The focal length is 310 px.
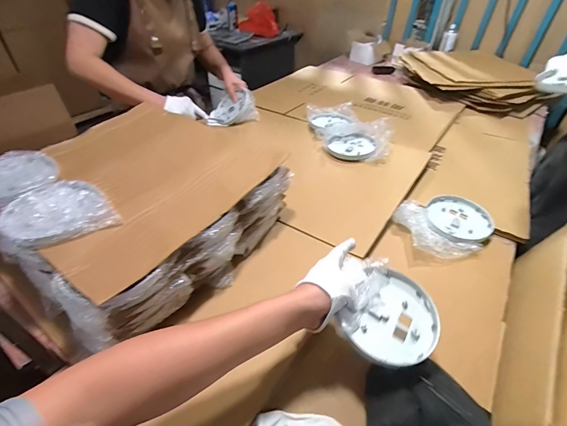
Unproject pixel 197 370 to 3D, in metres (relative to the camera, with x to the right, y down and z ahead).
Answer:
(-0.088, 0.162, 0.314)

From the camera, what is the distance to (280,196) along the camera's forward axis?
0.616 metres

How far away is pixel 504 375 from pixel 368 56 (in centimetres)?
144.0

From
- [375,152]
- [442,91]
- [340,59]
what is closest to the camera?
[375,152]

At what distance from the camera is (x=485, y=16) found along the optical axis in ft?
4.461

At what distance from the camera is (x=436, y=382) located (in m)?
0.391

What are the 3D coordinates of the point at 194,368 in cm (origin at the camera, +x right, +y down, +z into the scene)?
(-9.1, 15.9, 31.2)

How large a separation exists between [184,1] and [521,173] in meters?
1.074

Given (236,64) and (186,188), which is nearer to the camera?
(186,188)

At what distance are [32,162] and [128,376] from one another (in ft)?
1.585

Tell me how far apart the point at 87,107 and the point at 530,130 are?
2645 millimetres

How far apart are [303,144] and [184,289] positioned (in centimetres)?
58.3

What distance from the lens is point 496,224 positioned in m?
0.678

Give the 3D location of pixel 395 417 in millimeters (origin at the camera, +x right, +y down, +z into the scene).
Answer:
(138, 251, 376)

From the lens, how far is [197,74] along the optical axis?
175.1 cm

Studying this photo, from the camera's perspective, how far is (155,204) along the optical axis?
1.686 ft

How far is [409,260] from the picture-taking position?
23.80 inches

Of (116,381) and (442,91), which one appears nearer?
(116,381)

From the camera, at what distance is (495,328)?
0.507m

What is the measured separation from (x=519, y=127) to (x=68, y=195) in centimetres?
126.2

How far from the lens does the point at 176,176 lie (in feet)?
1.841

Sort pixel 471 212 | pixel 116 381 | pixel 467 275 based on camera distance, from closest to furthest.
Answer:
1. pixel 116 381
2. pixel 467 275
3. pixel 471 212

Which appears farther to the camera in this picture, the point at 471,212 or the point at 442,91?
the point at 442,91
